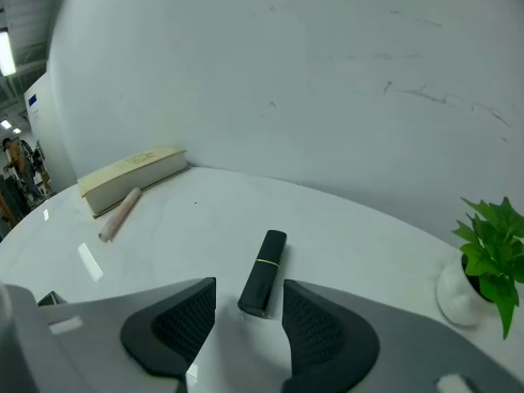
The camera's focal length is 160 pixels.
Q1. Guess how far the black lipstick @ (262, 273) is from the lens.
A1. About 11.7 cm

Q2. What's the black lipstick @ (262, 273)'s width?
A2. About 1.9 cm

